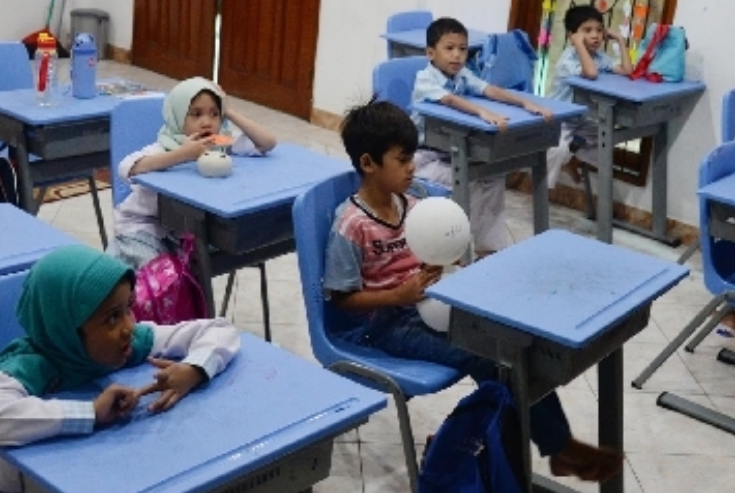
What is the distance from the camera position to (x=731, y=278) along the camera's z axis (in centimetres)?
360

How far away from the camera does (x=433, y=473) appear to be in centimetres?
258

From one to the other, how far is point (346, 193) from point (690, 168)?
2770 millimetres

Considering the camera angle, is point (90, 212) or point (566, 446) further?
point (90, 212)

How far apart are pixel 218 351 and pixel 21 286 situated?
1.33 ft

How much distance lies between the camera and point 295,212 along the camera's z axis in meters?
2.71

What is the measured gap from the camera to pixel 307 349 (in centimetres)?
391

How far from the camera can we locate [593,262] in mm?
2721

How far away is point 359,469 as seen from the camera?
10.4 feet

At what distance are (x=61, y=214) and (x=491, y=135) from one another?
6.28 feet

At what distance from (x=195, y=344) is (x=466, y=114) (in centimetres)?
244

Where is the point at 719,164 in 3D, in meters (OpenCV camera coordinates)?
(1.08, -0.25, 3.55)

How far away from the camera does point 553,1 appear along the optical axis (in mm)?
5625

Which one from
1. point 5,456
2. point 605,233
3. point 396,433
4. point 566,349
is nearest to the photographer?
point 5,456

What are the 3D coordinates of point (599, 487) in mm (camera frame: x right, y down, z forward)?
(620, 644, 3091)

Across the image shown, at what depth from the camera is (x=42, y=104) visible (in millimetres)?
3870

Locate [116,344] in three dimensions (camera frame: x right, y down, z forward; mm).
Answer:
(-419, 165, 1964)

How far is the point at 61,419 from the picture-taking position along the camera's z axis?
179 centimetres

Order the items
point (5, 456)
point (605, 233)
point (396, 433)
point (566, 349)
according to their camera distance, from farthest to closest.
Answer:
point (605, 233) → point (396, 433) → point (566, 349) → point (5, 456)

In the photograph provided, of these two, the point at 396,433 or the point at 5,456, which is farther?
the point at 396,433

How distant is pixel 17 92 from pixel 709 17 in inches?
115

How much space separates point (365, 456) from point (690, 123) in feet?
8.79

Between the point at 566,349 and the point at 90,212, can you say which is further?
the point at 90,212
